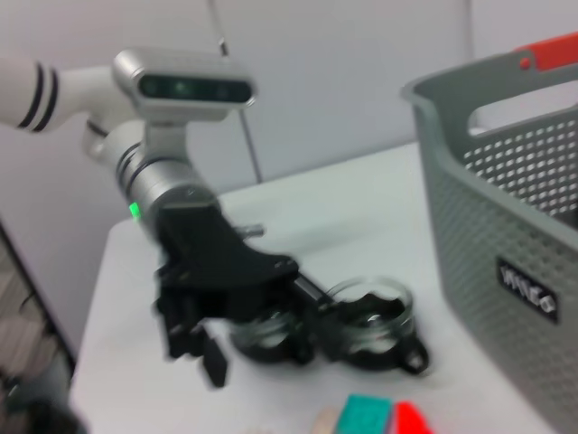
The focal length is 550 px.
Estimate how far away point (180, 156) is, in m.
0.41
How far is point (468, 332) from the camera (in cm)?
43.0
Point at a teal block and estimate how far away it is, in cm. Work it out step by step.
Position in the image: (366, 415)
Edge pixels: (340, 414), (391, 414)
Size in the image = 391 - 340 = 51 px
True size ≈ 3.4 cm
Depth = focal length · true size / size in the image = 550 · 3.4 / 51 = 36.7 cm
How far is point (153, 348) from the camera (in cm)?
51.7
